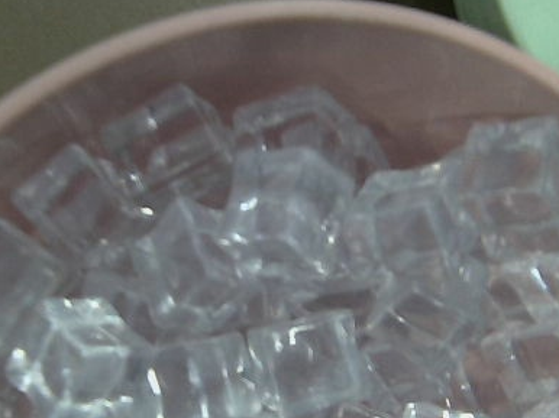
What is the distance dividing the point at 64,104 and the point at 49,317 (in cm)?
4.8

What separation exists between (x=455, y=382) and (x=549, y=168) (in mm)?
66

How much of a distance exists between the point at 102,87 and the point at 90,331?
5.4 centimetres

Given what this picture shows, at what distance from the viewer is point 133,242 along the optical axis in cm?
14.8

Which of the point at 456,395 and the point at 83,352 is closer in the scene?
the point at 83,352

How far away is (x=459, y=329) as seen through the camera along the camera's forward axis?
0.563 feet

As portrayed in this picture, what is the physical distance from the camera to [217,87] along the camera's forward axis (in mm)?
145

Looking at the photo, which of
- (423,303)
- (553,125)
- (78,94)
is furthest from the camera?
(423,303)

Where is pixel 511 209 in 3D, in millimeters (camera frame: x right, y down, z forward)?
(49, 0, 147)

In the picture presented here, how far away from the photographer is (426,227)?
0.498ft

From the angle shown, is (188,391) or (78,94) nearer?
(78,94)

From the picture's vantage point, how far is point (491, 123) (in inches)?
5.85

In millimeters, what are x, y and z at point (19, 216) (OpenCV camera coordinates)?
(-55, 1, 139)

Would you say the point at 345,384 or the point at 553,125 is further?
the point at 345,384

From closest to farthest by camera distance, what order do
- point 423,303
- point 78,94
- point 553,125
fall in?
point 78,94 < point 553,125 < point 423,303

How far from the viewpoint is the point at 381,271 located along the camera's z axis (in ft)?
0.519

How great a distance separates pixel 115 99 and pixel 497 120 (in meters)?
0.080

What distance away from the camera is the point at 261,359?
0.161 metres

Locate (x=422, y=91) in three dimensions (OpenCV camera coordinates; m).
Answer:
(0.030, -0.025, 0.148)

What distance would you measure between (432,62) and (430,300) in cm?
5.7

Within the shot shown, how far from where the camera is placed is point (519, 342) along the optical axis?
0.559 feet

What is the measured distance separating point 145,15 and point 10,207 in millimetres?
99

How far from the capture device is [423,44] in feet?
0.445
